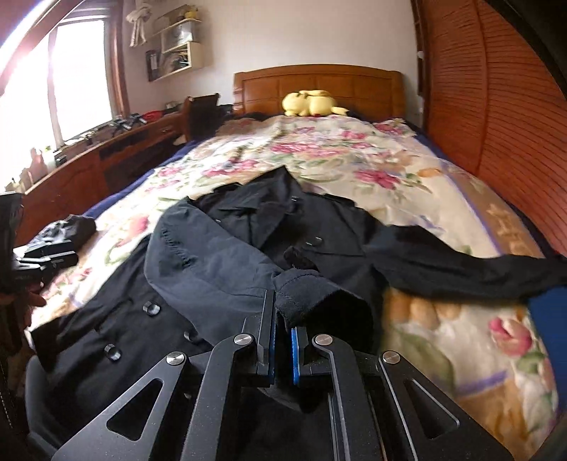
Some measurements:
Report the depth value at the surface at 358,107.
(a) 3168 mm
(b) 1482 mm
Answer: (b) 1482 mm
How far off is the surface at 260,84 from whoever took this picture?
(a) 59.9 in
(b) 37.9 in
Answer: (a) 59.9 in
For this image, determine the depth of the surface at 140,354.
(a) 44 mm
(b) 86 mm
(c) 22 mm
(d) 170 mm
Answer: (d) 170 mm
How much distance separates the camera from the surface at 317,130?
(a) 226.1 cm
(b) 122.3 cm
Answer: (b) 122.3 cm
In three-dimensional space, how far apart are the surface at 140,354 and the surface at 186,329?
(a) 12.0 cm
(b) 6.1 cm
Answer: (b) 6.1 cm
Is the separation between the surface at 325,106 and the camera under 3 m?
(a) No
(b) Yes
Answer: (b) Yes
